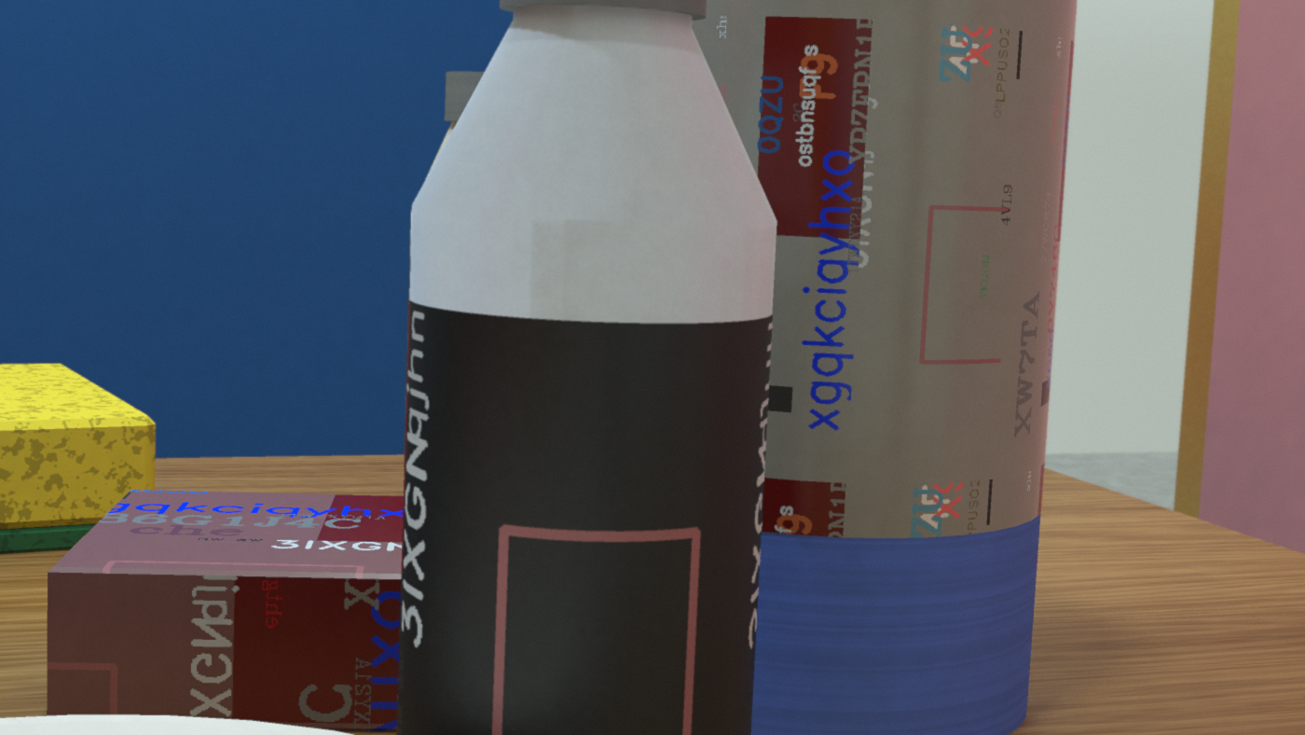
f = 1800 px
**Can you tell how much farther the camera is from pixel (96, 70) than from pixel (900, 721)?**
55.6 cm

**Can you tell how much farther the camera is from pixel (1063, 464) than from pixel (1011, 220)?**
523.3 cm

**Can you tell how much farther the camera is from pixel (388, 374) than from pixel (64, 558)?**
62.1 cm

**How distant is the box seen at (232, 610) from pixel (96, 70)?**
62.0 cm

